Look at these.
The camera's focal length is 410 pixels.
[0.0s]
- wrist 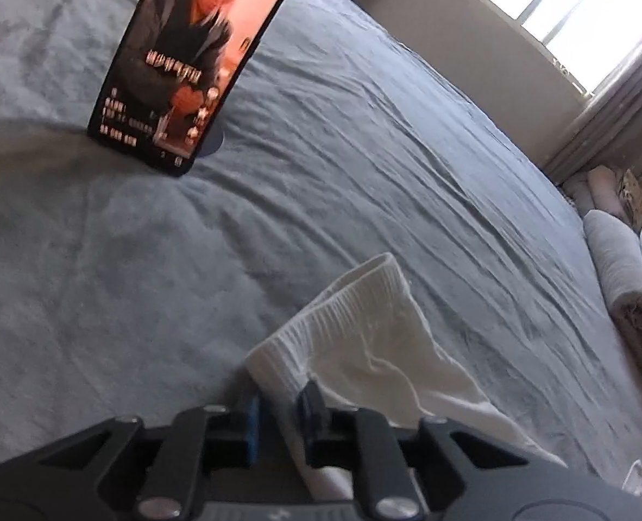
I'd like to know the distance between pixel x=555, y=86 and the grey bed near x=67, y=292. 106.6 inches
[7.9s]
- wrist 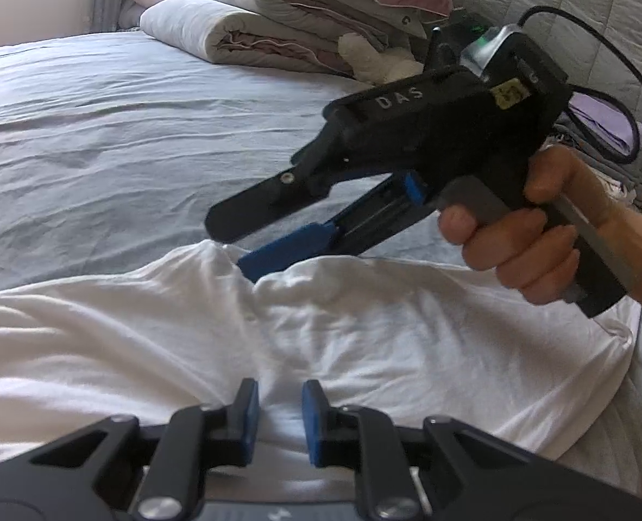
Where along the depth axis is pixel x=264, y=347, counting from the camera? 6.8 inches
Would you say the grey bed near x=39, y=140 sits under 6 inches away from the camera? no
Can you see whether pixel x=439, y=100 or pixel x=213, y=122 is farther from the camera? pixel x=213, y=122
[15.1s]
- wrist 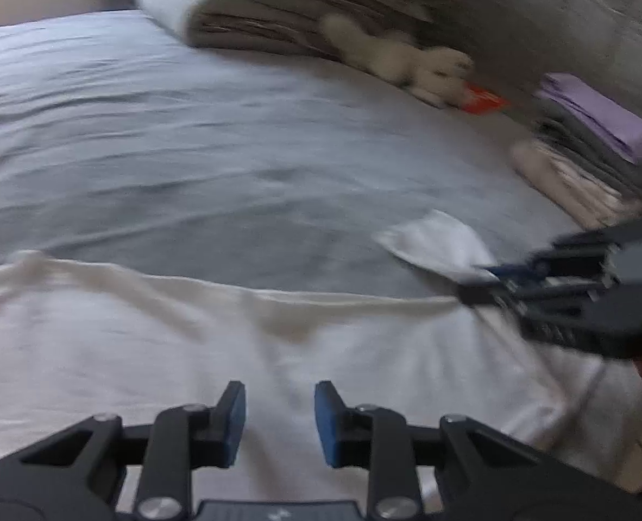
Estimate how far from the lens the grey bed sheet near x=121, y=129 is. 14.5 inches
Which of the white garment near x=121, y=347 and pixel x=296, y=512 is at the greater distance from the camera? the white garment near x=121, y=347
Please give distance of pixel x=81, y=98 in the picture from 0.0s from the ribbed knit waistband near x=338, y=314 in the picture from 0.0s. 8.7 inches
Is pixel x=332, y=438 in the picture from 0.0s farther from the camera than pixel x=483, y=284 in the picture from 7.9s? no
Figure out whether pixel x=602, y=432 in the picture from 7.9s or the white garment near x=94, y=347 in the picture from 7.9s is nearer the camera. the white garment near x=94, y=347 in the picture from 7.9s
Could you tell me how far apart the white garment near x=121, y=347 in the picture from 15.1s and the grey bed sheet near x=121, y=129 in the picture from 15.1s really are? 11.3 inches
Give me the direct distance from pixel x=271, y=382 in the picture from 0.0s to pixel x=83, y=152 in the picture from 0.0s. 6.6 inches
